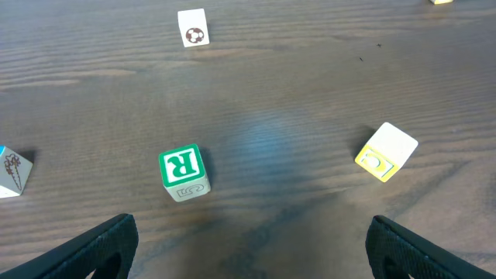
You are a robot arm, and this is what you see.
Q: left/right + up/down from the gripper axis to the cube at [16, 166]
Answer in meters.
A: It's 0.190 m left and 0.036 m down.
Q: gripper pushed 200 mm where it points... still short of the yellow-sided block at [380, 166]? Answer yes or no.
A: no
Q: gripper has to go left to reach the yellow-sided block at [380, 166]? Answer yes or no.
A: no
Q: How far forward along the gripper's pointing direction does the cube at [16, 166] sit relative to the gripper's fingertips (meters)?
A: Still 0.102 m.
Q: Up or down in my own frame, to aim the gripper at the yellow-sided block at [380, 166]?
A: You'd move down.
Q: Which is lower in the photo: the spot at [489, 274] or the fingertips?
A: The spot at [489, 274] is lower in the photo.
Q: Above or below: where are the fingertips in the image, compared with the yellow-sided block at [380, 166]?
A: The fingertips appear below the yellow-sided block at [380, 166] in the image.
